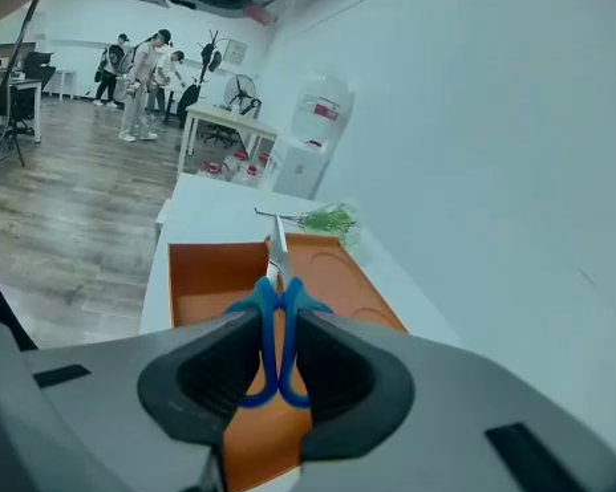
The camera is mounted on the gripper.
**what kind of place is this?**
It's an indoor office or lab-like room with a wood-look floor, white walls and white tables.

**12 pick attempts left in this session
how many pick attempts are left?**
12 pick attempts

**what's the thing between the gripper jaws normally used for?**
It's normally used for cutting things like paper or string.

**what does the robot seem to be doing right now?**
It seems to be moving a pair of blue-handled scissors into or out of an orange tray.

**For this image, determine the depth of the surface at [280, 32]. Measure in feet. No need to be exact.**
9

